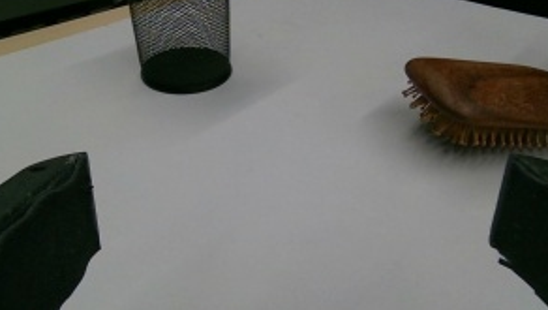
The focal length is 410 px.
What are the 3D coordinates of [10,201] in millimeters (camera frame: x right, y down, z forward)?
(-45, 8, 68)

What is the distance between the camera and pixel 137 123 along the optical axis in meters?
0.316

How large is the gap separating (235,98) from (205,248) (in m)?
0.161

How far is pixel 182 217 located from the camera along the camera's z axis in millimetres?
240

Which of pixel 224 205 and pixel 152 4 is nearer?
pixel 224 205

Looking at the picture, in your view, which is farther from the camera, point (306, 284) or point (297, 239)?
point (297, 239)

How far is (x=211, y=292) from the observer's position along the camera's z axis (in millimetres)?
201

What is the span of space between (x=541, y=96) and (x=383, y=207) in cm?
14.2

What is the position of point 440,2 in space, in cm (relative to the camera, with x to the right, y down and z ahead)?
(22.6, -20.7, 56.2)

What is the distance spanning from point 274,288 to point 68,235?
0.142 m

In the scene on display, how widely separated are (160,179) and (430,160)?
0.615 feet

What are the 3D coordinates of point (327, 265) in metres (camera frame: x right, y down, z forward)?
(0.029, 0.059, 0.217)

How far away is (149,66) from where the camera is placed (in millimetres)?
343

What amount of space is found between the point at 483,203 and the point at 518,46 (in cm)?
28.8

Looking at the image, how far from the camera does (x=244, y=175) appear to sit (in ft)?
0.890

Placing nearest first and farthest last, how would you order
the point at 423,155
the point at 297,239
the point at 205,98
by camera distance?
the point at 297,239 → the point at 423,155 → the point at 205,98

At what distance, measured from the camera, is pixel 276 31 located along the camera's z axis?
18.33 inches

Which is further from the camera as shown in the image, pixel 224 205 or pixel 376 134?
pixel 376 134

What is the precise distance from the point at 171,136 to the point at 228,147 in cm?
4.5

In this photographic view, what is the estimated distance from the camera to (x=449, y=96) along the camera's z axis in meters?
0.276

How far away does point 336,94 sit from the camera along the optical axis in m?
0.358

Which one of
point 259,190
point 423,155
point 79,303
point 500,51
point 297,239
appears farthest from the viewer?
point 500,51

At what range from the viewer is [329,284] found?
0.208 meters
